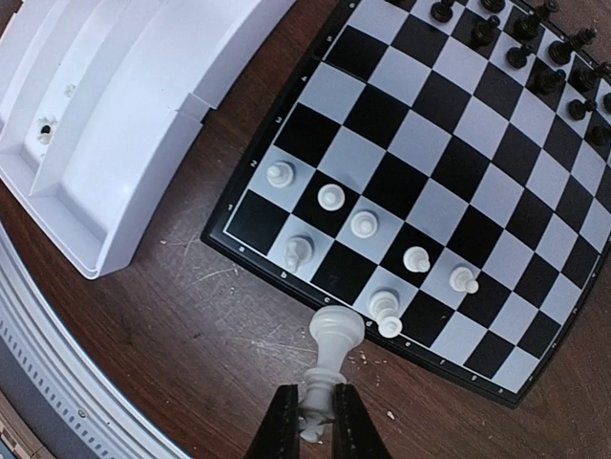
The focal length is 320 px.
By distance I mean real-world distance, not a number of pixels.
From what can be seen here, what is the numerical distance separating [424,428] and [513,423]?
90 mm

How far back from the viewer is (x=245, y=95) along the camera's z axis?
0.697ft

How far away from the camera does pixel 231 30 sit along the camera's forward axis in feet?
0.55

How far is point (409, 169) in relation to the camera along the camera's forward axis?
19.1cm

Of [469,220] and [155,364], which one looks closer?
[469,220]

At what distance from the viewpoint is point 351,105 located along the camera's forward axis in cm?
19.1

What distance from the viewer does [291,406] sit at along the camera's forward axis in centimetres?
7.9

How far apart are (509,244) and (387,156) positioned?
0.10 m

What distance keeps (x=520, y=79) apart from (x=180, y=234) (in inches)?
10.62

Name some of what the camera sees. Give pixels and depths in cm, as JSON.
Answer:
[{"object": "board", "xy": [449, 134], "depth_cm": 18.7}]

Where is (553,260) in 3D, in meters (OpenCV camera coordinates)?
(0.174, 0.024, 0.187)

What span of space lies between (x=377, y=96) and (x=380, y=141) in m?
0.03

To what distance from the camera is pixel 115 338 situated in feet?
0.79

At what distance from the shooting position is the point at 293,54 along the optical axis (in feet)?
0.68

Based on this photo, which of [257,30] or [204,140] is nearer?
[257,30]

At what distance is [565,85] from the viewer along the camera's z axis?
0.569ft

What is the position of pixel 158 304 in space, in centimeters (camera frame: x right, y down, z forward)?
(-12.0, 6.1, 23.3)
